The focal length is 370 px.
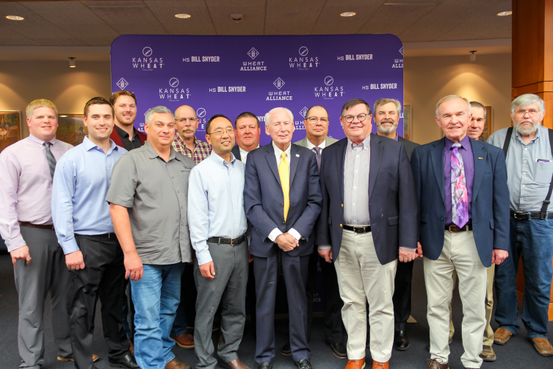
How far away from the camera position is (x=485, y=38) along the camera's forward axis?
735 cm

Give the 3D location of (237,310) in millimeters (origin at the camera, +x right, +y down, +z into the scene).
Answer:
(-296, 958, 2779)

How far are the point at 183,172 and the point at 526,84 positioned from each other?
3715 millimetres

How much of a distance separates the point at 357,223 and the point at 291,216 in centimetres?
48

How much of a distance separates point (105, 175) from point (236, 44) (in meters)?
2.26

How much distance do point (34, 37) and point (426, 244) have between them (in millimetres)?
7593

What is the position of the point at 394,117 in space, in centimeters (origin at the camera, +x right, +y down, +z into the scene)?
(105, -60, 328)

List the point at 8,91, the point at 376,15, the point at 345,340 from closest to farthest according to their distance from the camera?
the point at 345,340 → the point at 376,15 → the point at 8,91

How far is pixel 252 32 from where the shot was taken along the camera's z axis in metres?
6.72

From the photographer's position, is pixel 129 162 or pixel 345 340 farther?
pixel 345 340

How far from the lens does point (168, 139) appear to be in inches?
104

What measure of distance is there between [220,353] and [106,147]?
5.88 feet

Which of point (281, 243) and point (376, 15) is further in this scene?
point (376, 15)

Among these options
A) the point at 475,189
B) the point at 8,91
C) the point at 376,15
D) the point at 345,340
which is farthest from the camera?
the point at 8,91

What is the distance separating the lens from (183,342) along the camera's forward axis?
3.27 meters

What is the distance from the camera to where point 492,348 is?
3105mm

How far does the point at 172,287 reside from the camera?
2.78 metres

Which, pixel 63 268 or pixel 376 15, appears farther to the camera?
pixel 376 15

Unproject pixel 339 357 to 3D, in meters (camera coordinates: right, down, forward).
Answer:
(0.52, 1.44, 3.03)

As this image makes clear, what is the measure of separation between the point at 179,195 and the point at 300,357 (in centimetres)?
154

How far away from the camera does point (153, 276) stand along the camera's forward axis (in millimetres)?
2602

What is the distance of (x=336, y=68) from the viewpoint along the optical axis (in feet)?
13.8

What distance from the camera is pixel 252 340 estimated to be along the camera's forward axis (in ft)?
11.0
